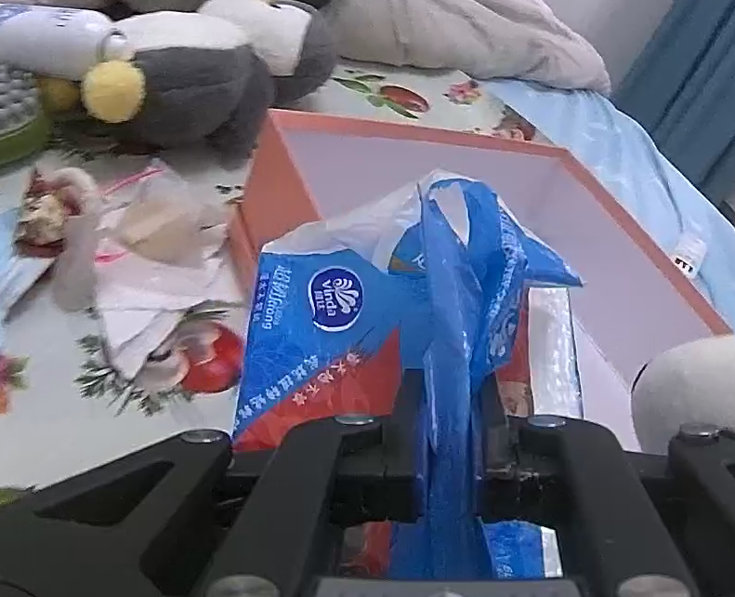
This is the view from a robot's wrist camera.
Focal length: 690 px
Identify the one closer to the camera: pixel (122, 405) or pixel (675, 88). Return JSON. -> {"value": "pixel (122, 405)"}
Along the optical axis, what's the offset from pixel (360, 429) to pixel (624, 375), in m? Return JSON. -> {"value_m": 0.487}
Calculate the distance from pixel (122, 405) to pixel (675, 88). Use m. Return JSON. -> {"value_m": 2.637}
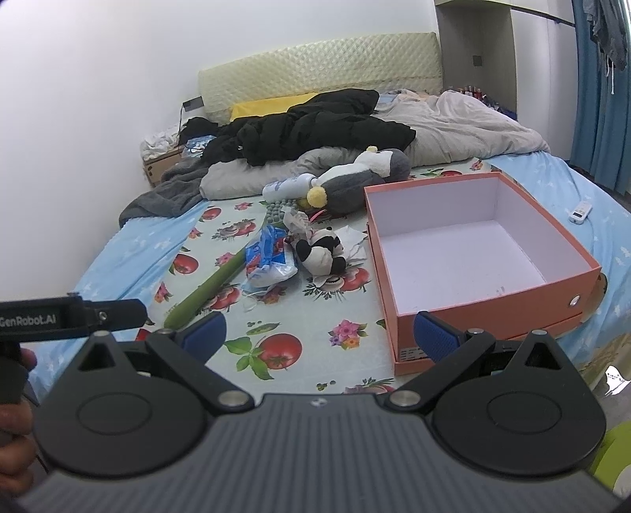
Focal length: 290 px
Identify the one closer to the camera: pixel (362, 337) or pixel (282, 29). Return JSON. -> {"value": "pixel (362, 337)"}
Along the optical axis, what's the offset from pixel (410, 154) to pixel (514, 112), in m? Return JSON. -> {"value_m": 0.775}
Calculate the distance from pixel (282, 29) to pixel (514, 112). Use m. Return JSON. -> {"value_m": 1.813}
